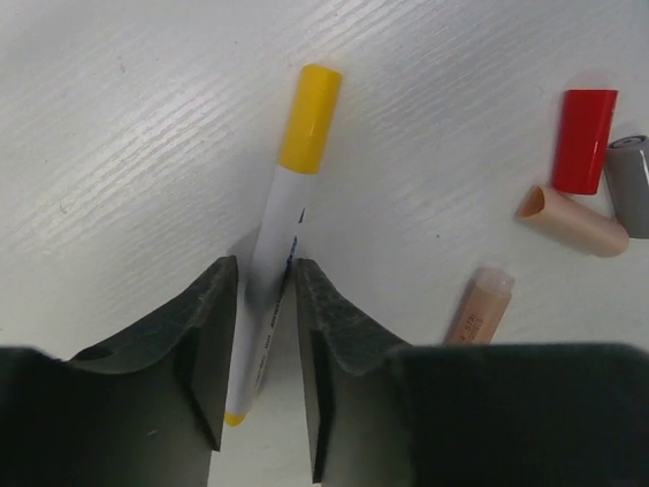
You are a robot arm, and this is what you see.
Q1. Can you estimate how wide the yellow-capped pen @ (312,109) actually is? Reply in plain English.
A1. The real width of the yellow-capped pen @ (312,109) is roughly 0.5 inches.

